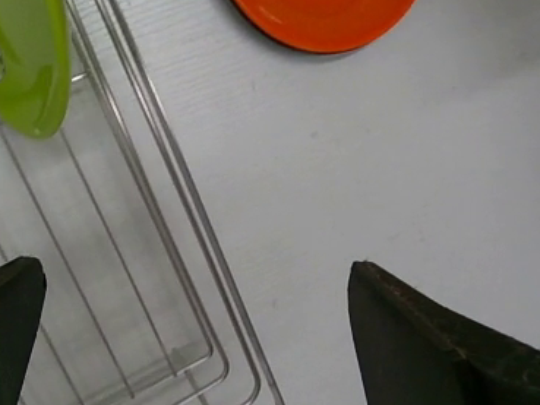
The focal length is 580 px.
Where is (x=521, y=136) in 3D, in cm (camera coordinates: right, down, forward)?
(19.4, -5.1, 46.5)

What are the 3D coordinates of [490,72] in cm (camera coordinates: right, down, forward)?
(16.3, -9.7, 44.4)

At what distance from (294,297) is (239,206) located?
8.0cm

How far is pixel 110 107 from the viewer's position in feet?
1.128

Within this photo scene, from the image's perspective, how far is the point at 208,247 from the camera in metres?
0.383

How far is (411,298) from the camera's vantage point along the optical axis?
0.374ft

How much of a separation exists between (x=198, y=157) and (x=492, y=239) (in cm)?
25.0

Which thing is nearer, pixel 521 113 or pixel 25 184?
pixel 25 184

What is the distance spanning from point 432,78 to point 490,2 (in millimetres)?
72

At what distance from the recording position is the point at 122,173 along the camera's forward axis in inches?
13.90

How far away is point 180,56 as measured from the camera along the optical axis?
35.5 centimetres

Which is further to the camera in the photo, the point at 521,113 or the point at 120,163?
the point at 521,113

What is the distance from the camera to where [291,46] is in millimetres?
361

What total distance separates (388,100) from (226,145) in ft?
0.406

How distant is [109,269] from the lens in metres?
0.360

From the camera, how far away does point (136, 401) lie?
381 mm

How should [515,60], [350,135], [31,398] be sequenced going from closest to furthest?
[31,398] < [350,135] < [515,60]

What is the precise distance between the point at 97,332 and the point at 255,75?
196 millimetres

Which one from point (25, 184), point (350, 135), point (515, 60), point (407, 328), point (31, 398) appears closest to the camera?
point (407, 328)

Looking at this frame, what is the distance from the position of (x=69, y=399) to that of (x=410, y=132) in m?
0.300

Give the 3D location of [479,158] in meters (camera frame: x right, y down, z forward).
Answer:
(0.158, -0.033, 0.453)

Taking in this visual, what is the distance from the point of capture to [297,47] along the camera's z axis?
36.3 centimetres

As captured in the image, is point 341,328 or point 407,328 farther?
point 341,328
